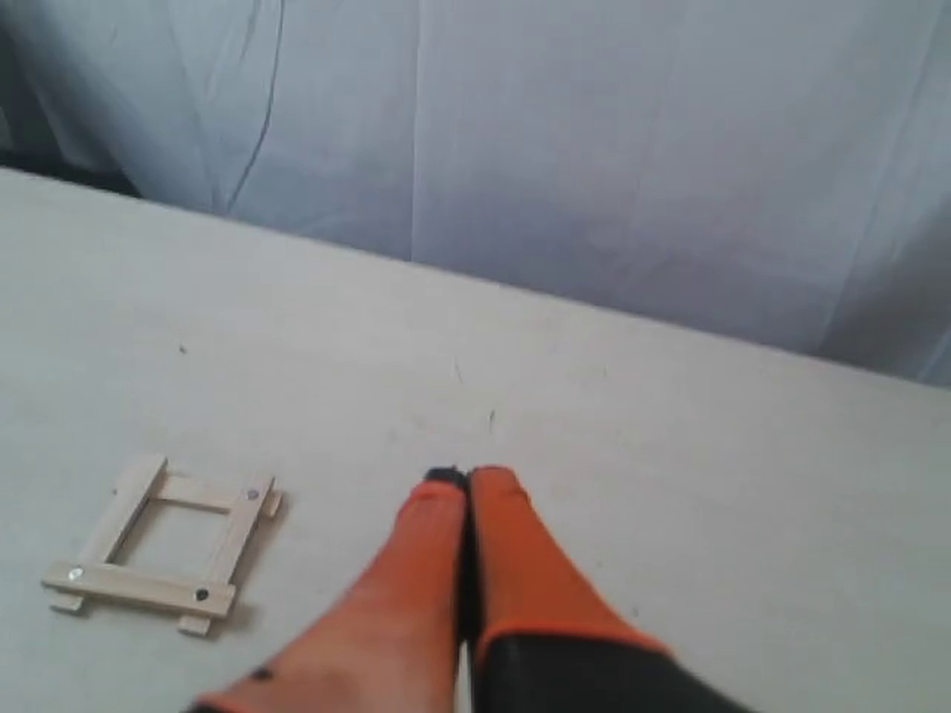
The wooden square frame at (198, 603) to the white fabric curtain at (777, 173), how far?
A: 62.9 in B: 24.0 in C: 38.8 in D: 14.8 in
B: 24.0 in
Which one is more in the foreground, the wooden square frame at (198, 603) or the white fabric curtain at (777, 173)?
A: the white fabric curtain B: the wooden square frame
B: the wooden square frame
